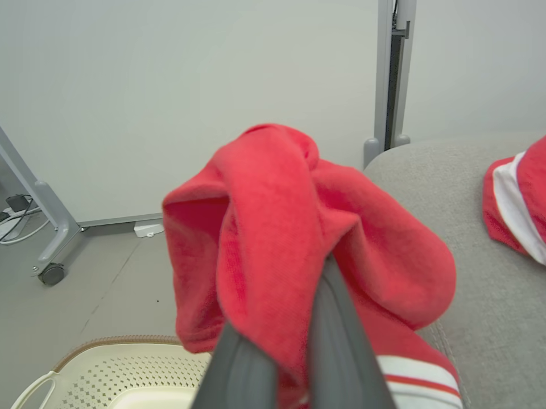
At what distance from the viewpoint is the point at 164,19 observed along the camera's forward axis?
579mm

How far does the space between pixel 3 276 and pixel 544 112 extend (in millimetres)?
1646

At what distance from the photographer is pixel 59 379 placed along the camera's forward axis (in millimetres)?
450

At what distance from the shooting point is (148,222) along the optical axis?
93.6 cm

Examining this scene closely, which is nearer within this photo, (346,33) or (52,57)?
(346,33)

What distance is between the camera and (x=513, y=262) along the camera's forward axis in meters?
0.216

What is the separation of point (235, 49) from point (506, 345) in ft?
2.174

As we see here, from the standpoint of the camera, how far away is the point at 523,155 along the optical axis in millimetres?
235

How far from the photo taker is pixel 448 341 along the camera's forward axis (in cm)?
20.3

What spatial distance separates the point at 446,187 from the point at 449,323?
17.7cm

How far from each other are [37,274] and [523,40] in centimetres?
135.5

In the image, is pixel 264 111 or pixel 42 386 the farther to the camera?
pixel 264 111

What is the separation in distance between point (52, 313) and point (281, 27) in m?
0.903

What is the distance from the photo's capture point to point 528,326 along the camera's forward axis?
0.178 m

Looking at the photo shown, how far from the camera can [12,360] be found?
0.654 m

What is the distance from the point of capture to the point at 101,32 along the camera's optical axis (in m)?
0.600

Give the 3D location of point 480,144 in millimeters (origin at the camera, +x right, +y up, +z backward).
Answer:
(310, 90, -384)

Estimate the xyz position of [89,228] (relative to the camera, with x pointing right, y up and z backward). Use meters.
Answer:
(-0.658, -0.085, -1.035)

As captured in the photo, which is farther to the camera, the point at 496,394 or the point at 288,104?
the point at 288,104

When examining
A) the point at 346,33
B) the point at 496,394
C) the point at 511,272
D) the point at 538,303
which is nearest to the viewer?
the point at 496,394

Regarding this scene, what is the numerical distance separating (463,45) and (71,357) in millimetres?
962

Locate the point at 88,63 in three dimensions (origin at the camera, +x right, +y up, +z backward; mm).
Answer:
(-416, 318, -640)

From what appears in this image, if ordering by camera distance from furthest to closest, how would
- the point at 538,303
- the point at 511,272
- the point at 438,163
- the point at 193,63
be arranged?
the point at 193,63 → the point at 438,163 → the point at 511,272 → the point at 538,303
